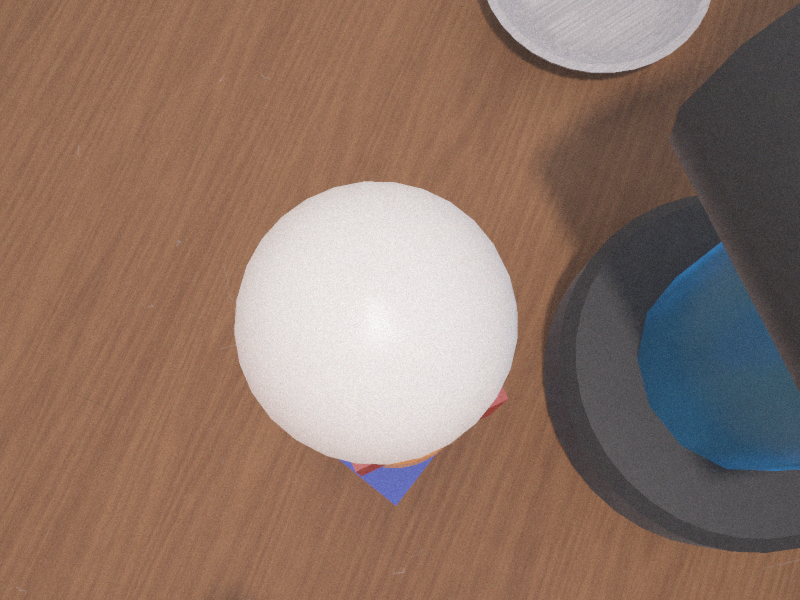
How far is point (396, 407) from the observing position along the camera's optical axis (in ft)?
0.375

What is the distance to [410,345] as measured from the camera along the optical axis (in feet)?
0.367

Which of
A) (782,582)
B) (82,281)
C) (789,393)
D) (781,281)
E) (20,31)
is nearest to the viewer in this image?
(781,281)

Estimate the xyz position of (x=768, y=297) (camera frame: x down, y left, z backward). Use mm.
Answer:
(0, -62, -145)

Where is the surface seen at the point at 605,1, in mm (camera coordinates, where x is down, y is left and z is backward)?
(-109, -75, -315)

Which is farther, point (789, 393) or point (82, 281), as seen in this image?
point (82, 281)

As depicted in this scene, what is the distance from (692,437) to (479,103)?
140mm

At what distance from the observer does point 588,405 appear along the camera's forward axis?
0.823 feet

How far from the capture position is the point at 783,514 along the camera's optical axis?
0.244 metres

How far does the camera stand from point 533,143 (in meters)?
0.306

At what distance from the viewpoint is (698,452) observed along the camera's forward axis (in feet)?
0.805

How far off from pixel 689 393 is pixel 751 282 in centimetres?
7.3

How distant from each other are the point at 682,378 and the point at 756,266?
0.082 meters

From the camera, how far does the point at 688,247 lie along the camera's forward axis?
26.2cm

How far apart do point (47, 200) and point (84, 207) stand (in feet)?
0.044

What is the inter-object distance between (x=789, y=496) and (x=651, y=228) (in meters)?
0.086

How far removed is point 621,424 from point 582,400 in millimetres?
13

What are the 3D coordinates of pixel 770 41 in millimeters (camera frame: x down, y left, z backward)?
(-37, -54, -125)

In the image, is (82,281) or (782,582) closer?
(782,582)

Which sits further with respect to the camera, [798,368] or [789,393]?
[789,393]

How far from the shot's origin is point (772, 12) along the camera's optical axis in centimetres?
31.9

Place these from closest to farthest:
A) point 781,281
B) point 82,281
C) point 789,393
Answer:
1. point 781,281
2. point 789,393
3. point 82,281

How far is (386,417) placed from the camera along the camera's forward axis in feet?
0.377
